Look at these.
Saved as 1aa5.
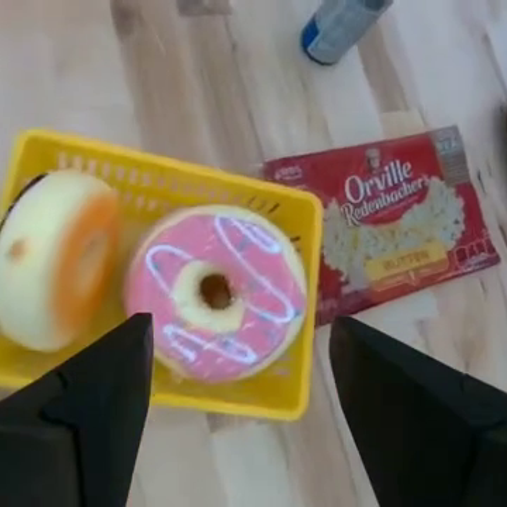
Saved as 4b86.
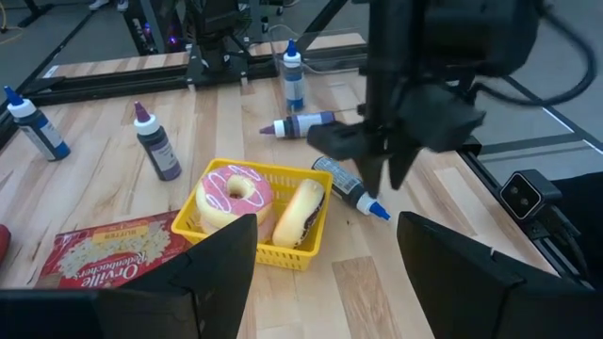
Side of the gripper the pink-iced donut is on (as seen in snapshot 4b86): left
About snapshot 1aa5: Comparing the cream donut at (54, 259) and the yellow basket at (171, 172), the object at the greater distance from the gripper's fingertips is the yellow basket.
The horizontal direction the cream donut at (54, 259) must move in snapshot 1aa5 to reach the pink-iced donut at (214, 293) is right.
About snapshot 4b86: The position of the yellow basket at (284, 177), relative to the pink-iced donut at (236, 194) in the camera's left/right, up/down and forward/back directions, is 5.2 centimetres to the right, 1.9 centimetres up and 2.8 centimetres forward.
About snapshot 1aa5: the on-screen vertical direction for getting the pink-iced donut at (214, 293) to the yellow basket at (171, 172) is up
